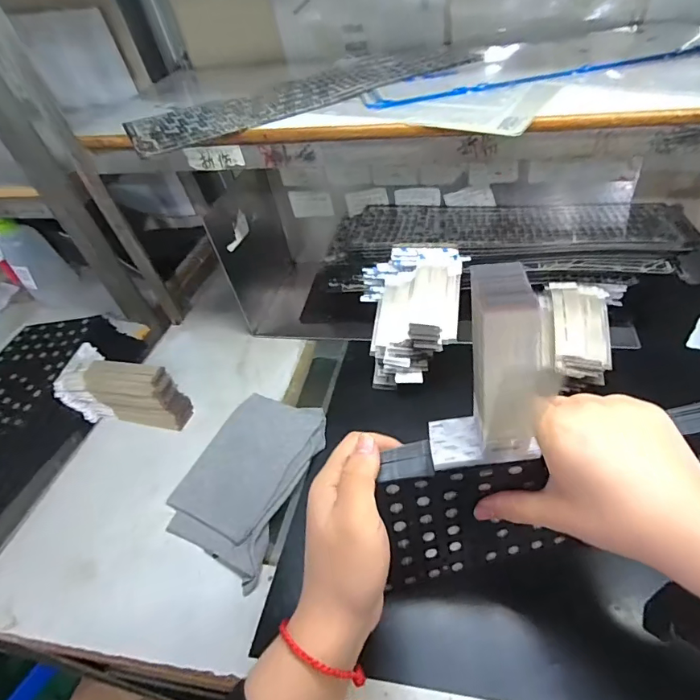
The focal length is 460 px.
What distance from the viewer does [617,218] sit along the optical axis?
52.0 cm

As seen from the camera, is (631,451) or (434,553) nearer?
(631,451)

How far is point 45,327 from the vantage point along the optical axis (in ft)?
2.211

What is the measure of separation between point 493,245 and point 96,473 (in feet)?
1.599

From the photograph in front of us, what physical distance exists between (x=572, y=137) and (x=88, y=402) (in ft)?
1.869

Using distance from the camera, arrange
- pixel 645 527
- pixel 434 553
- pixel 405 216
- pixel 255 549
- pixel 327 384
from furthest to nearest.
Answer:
pixel 405 216, pixel 327 384, pixel 255 549, pixel 434 553, pixel 645 527

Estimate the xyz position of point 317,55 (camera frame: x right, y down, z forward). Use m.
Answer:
(-0.040, -0.390, 0.617)

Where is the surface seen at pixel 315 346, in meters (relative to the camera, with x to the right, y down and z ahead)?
(-0.042, -0.005, 0.597)

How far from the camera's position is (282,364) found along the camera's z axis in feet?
1.890

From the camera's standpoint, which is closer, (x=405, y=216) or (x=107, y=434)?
(x=107, y=434)

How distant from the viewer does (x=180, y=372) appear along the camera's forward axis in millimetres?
588

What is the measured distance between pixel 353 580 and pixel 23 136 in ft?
1.766

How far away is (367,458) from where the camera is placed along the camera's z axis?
0.964ft

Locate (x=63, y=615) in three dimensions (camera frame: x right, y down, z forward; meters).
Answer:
(-0.231, 0.217, 0.395)

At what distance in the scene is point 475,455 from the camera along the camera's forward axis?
0.920 feet

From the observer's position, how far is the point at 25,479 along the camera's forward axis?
515 millimetres

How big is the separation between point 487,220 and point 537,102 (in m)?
0.184

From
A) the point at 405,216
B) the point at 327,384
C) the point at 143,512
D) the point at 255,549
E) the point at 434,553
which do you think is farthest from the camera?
the point at 405,216

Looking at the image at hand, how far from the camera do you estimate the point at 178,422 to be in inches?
20.81

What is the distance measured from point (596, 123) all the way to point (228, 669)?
0.505m

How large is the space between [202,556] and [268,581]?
0.068 metres

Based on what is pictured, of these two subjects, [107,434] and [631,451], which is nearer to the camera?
[631,451]

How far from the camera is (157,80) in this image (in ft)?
2.185
